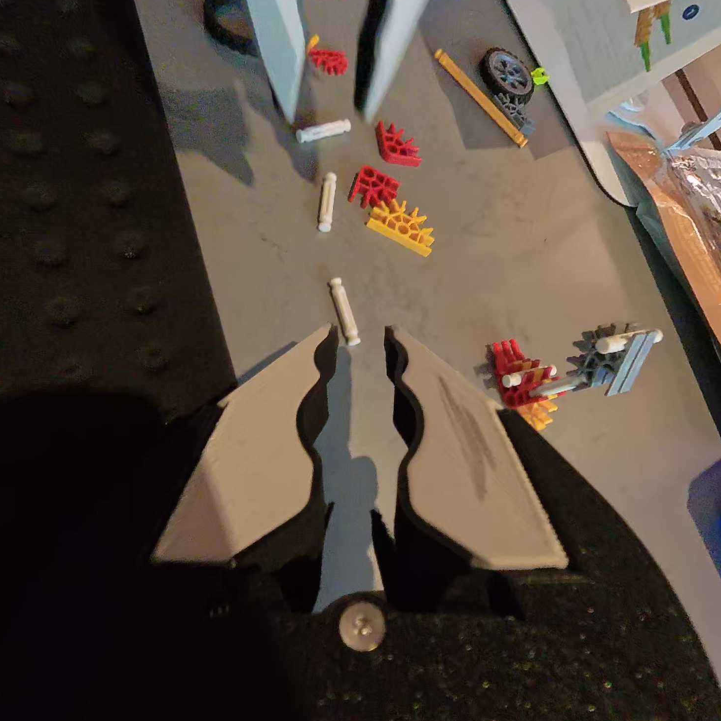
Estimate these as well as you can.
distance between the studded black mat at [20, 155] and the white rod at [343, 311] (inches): 5.1
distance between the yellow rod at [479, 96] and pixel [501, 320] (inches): 6.5
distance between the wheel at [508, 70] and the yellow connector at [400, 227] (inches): 7.2
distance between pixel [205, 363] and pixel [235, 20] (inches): 8.0
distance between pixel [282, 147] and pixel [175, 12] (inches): 3.5
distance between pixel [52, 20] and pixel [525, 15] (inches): 13.5
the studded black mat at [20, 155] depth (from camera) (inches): 5.7
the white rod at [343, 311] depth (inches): 7.4
